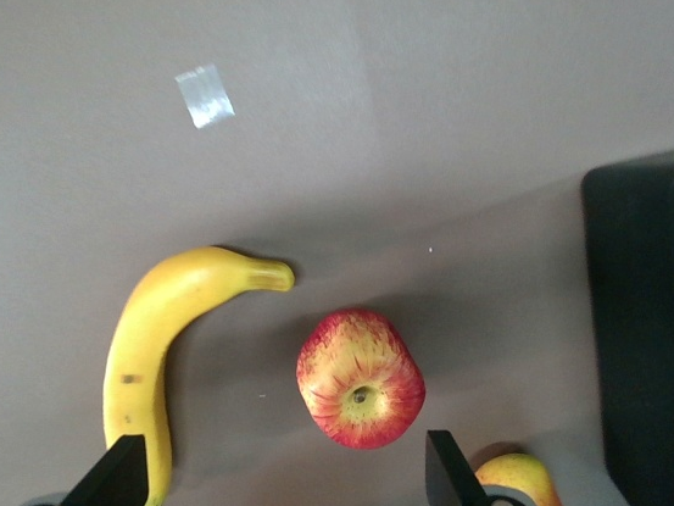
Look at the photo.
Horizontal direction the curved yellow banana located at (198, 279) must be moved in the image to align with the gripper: right.
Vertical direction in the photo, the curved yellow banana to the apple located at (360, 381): down.
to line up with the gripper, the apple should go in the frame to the left.
